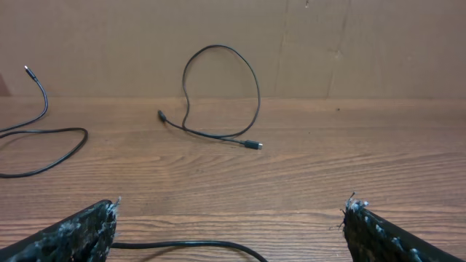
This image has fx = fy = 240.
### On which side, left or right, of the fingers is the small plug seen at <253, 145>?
right

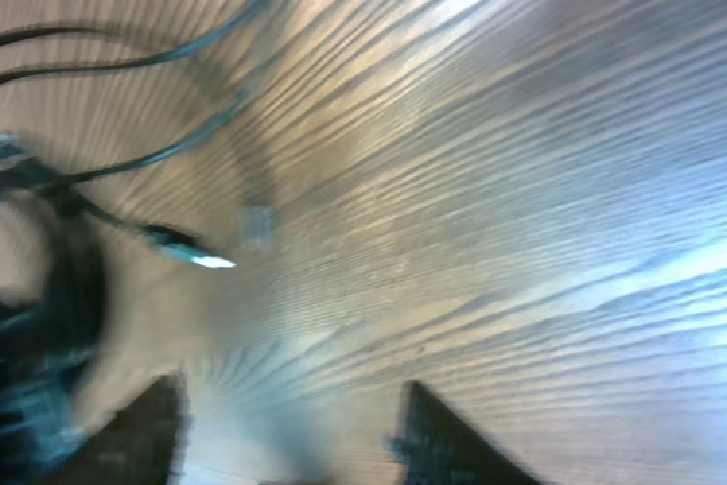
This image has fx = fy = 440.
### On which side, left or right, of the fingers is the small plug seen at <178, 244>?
left

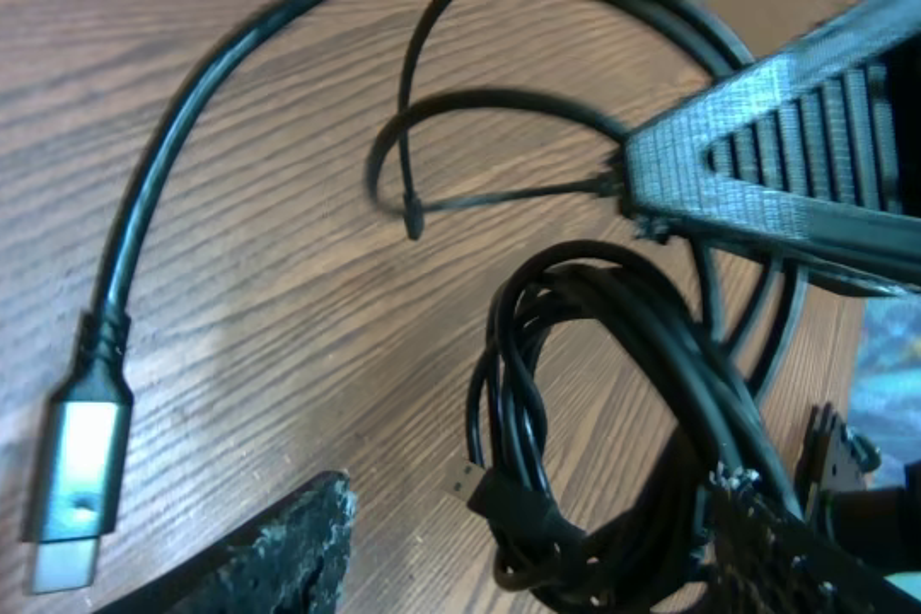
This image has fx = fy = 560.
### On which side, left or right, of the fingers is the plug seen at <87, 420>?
left

